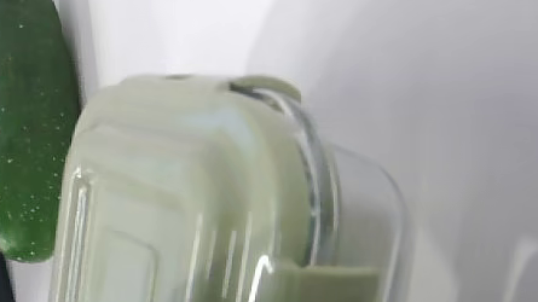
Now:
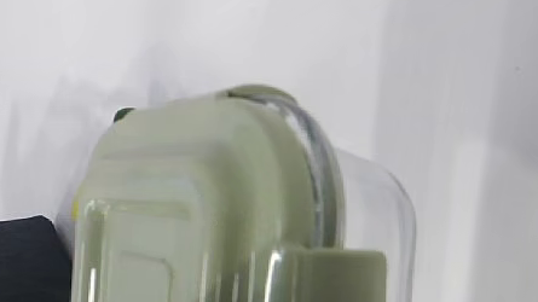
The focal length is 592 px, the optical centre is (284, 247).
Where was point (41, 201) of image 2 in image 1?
out of view
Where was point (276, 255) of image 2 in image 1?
moved
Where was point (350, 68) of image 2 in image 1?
out of view
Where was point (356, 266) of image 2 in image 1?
moved
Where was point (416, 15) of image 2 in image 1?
out of view
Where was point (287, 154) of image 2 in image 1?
moved
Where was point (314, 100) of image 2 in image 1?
out of view
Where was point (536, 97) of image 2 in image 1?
out of view
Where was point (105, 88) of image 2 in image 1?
out of view
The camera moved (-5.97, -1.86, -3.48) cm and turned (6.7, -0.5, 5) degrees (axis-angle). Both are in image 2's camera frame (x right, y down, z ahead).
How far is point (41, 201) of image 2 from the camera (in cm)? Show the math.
Same point in image 1: out of view, so can't triangulate
Depth: about 57.9 cm
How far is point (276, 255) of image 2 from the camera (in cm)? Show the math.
Same point in image 1: it moved, so can't triangulate
Depth: about 9.6 cm
